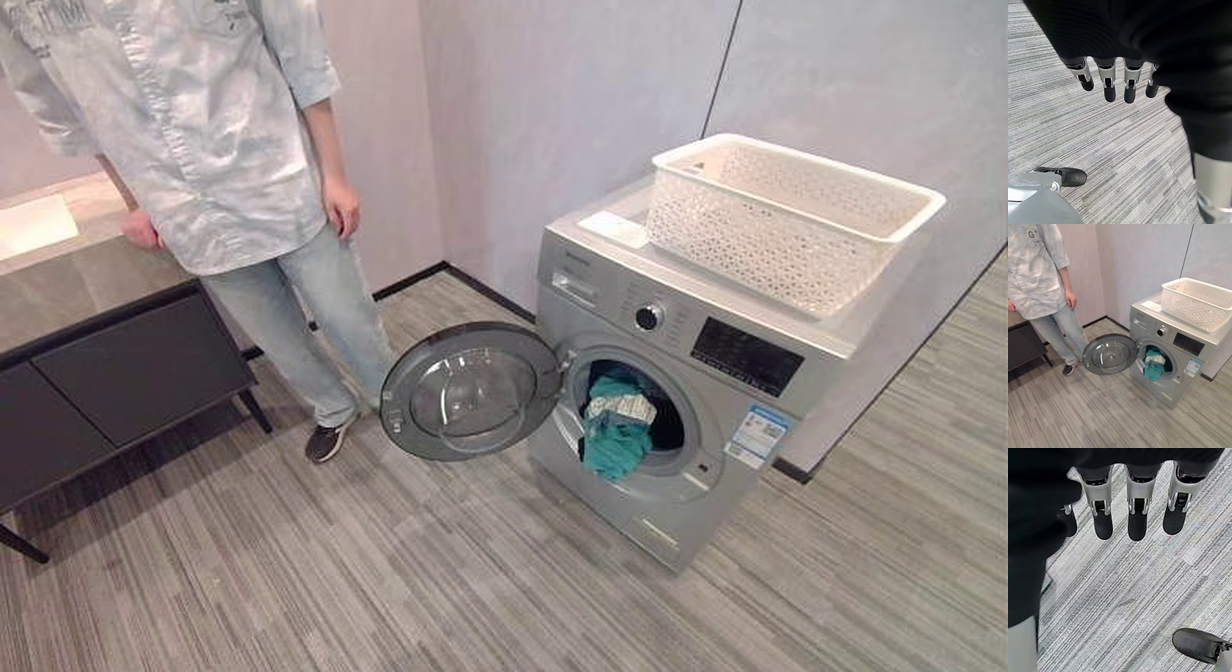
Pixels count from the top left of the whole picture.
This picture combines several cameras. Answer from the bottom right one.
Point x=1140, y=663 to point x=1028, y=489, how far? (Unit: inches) approx 22.9 in
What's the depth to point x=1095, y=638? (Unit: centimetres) 61.7 cm, roughly.
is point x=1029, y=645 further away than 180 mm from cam nope
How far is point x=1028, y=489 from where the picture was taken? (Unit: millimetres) About 53 mm from the camera.
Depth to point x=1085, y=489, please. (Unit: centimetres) Close to 14.4 cm.
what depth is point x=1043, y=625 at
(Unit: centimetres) Estimated at 68.4 cm.
